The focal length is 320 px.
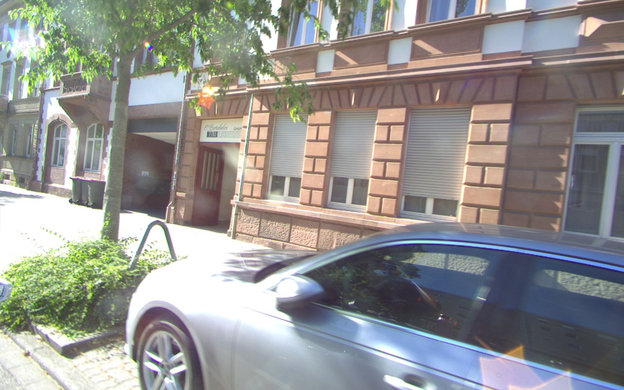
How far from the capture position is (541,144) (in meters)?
5.64

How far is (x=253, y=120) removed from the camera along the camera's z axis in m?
8.93

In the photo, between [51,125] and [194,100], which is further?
[51,125]

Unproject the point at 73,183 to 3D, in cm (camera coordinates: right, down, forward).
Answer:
(-1110, -91, 1484)

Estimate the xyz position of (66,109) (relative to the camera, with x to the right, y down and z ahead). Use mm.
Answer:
(-10882, -4019, 14121)

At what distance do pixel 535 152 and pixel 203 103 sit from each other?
5673mm

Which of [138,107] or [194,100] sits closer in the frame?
[194,100]

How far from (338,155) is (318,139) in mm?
624

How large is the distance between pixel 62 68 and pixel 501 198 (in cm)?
727

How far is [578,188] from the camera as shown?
595 centimetres

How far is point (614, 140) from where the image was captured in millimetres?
5345

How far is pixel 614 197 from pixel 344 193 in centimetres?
503

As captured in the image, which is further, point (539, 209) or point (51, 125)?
point (51, 125)

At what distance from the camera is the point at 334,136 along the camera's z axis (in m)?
7.82

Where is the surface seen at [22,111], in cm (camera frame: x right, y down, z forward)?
(-1659, -505, 1832)

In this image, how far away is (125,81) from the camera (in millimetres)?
4062

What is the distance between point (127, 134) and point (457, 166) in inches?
226

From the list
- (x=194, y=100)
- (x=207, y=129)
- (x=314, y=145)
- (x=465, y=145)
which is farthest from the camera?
(x=207, y=129)

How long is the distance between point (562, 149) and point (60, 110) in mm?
19954

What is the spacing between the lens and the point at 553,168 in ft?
18.1

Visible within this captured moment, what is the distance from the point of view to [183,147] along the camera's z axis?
10712 mm

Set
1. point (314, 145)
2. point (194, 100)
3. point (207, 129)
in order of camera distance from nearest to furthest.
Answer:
point (194, 100) → point (314, 145) → point (207, 129)

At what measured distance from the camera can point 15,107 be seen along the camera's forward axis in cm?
1906
